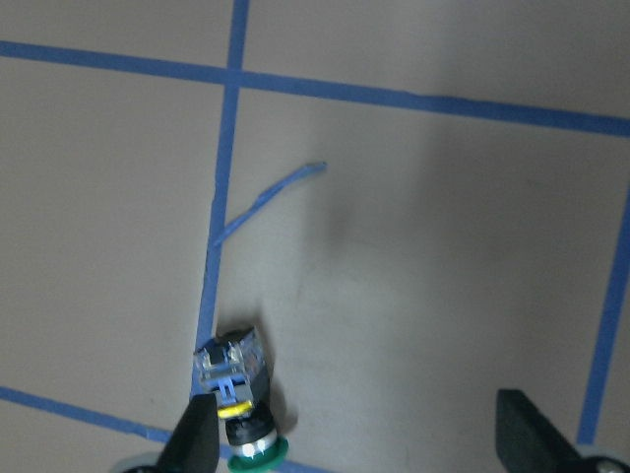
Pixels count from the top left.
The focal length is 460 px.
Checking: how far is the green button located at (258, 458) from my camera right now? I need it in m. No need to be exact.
That's 0.27 m.
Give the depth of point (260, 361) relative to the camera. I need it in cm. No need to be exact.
29 cm or so.
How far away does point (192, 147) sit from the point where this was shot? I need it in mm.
Roughly 288 mm.
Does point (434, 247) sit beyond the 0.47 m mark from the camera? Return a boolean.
false
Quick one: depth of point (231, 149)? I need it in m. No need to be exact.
It's 0.28 m away.
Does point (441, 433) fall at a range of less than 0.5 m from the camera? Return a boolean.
true
